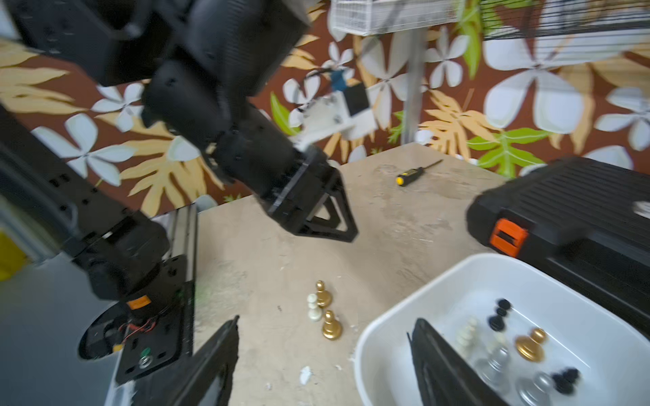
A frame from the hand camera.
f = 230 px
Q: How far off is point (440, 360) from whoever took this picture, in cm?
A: 7.3 cm or so.
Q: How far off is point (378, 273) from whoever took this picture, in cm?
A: 37.1 cm or so.
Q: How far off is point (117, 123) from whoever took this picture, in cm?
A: 47.8 cm or so.
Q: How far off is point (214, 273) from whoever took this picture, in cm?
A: 41.4 cm or so.
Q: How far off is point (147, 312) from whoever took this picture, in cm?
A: 32.7 cm or so.
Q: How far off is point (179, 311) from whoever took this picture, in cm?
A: 34.7 cm or so.
